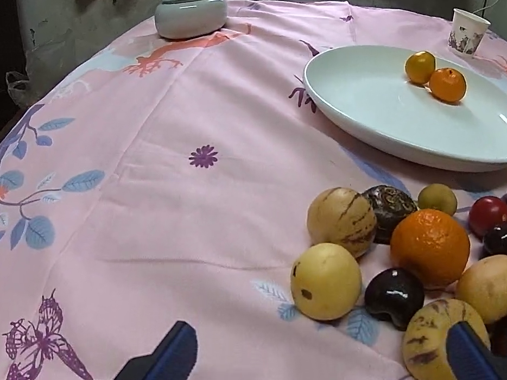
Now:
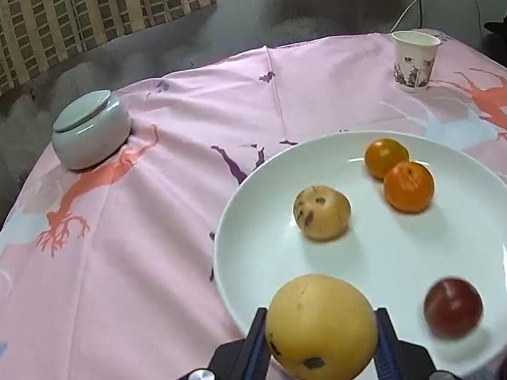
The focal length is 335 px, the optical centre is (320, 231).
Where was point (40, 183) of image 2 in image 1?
[132, 40]
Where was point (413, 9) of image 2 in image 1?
hidden
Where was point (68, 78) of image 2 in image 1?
out of view
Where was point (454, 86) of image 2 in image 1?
[494, 61]
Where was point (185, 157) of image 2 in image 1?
[274, 44]
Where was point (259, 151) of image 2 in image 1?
hidden
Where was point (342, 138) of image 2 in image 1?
[404, 51]
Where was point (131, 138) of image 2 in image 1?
[224, 29]
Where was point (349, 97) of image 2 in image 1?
[410, 45]
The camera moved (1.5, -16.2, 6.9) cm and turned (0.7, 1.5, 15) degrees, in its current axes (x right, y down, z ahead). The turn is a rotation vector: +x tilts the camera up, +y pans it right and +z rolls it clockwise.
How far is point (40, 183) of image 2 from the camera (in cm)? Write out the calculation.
Same point in image 1: (132, 40)
Lens distortion: too large to triangulate
Depth by eye ≈ 39.0 cm
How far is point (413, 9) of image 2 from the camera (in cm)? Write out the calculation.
Same point in image 1: hidden, so can't triangulate
Depth by eye ≈ 99.8 cm
